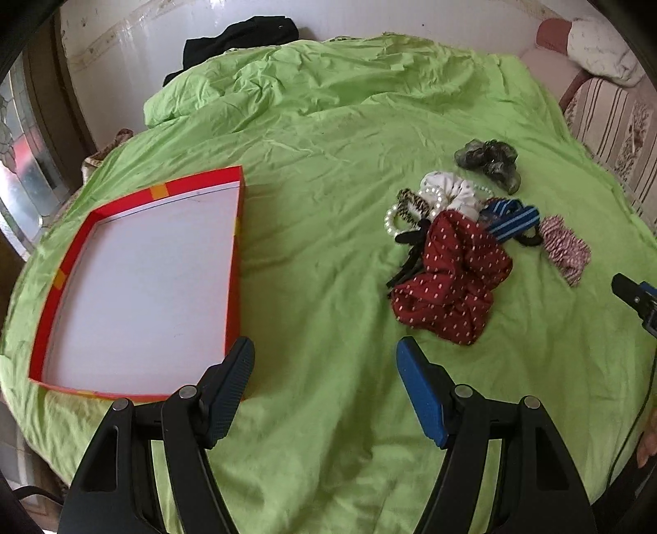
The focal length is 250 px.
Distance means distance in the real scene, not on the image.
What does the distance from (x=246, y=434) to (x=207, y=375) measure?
0.076 meters

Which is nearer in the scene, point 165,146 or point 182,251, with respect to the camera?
point 182,251

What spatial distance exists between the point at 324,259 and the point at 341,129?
28.9cm

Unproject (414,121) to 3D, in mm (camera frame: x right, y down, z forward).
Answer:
(172, -303, 411)

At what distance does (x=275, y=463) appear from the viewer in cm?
11.3

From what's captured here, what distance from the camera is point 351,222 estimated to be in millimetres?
243

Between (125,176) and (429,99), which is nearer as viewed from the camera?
(125,176)

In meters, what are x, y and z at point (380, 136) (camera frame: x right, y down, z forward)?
(0.087, -0.225, 0.364)

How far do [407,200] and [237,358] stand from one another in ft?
0.631

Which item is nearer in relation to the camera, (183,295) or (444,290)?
(444,290)

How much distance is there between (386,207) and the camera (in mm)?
255

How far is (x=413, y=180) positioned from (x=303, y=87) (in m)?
0.350

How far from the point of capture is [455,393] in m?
0.070

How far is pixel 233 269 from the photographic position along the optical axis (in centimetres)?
18.5

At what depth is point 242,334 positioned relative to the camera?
177 millimetres

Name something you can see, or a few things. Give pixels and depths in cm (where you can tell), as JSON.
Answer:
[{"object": "pink striped scrunchie", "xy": [564, 250]}, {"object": "shallow red box", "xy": [233, 230]}, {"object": "pearl bracelet", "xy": [390, 217]}, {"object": "grey scrunchie", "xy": [490, 160], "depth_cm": 26.8}, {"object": "black garment", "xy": [242, 37]}, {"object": "window", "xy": [20, 156]}]

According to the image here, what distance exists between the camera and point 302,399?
14.4 centimetres

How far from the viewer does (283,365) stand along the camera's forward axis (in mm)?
161
